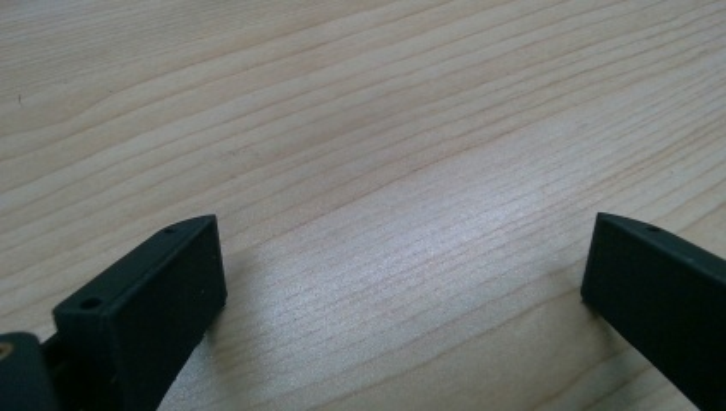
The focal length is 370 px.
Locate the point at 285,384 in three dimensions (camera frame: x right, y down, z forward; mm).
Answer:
(-20, 46, 95)

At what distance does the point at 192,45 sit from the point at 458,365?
0.491 feet

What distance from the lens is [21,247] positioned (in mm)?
110

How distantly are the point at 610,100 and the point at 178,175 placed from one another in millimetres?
156

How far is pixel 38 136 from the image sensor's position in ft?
0.417

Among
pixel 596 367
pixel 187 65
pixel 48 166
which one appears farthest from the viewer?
pixel 187 65

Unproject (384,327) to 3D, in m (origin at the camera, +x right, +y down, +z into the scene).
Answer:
(0.006, 0.033, 0.101)

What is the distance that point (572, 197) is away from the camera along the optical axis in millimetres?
119

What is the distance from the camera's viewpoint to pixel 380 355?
9.8 cm

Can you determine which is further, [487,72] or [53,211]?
[487,72]

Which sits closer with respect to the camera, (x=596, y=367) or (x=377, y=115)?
(x=596, y=367)

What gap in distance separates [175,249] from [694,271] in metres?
0.092

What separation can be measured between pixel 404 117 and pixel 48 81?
0.438 ft

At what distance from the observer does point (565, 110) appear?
13.5 centimetres

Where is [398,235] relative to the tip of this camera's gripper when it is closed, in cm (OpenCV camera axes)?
(0.1, 0.2, 0.0)

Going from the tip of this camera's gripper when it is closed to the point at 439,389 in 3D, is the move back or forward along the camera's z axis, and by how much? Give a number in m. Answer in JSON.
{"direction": "back", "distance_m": 0.019}

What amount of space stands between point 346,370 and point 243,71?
0.112 meters

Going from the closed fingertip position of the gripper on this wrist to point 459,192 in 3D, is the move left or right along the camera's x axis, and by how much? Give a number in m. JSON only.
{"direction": "right", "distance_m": 0.021}

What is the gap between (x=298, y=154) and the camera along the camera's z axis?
0.125 metres

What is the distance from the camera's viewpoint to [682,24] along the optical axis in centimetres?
15.7

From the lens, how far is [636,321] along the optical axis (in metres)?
0.076

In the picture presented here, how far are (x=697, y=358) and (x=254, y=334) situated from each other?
0.312 ft

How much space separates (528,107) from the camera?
136 mm

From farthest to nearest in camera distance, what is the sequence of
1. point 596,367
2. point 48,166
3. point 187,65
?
1. point 187,65
2. point 48,166
3. point 596,367

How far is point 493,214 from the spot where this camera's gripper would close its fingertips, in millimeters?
32

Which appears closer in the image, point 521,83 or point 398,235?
point 398,235

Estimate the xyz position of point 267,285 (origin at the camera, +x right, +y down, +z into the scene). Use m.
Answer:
(-0.027, 0.023, 0.106)
